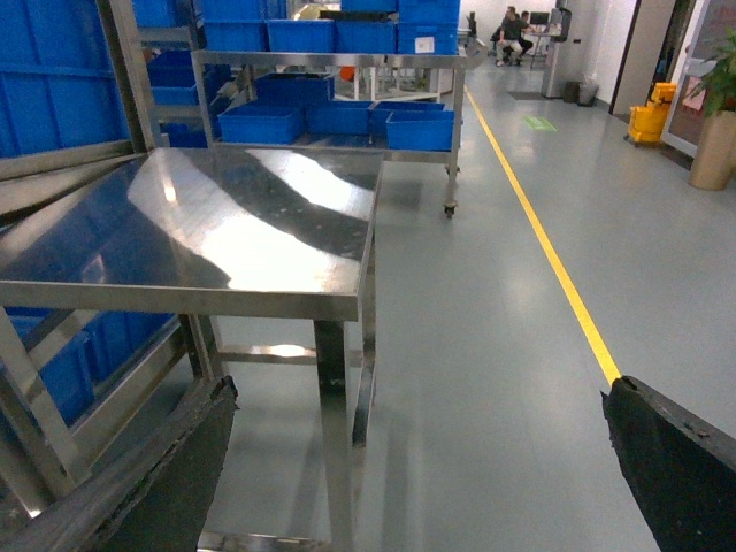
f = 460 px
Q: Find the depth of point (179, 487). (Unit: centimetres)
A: approximately 8cm
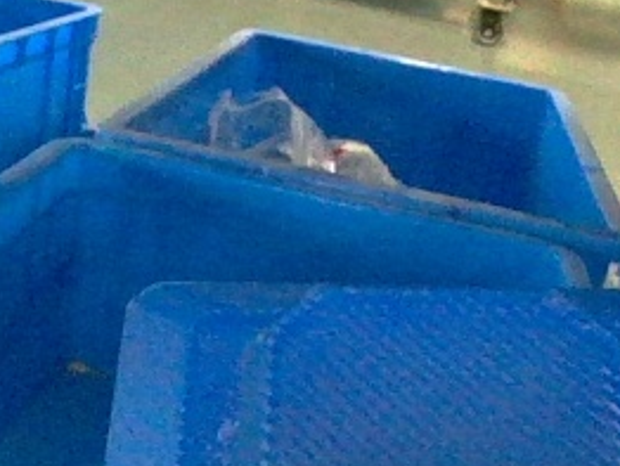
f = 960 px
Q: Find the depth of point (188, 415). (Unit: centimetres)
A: approximately 7cm
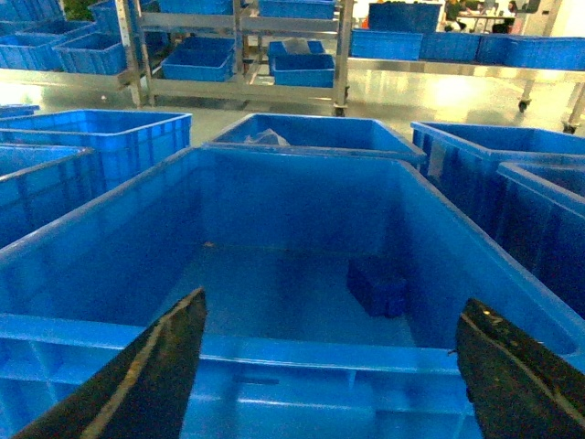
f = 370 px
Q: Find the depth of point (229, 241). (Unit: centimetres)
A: approximately 59cm
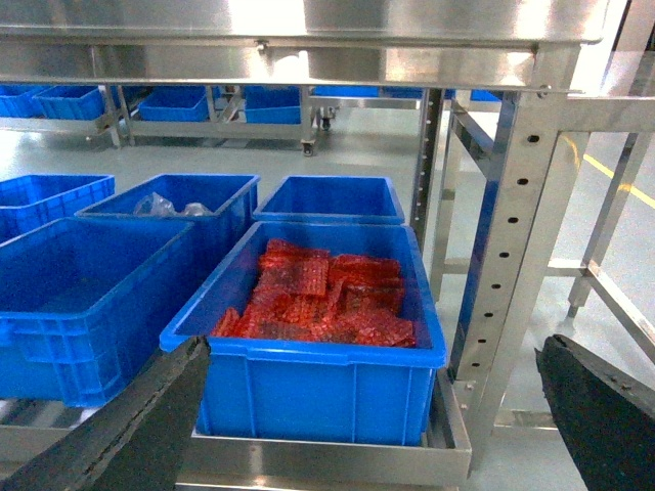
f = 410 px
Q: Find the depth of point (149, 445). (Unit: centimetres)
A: approximately 7cm
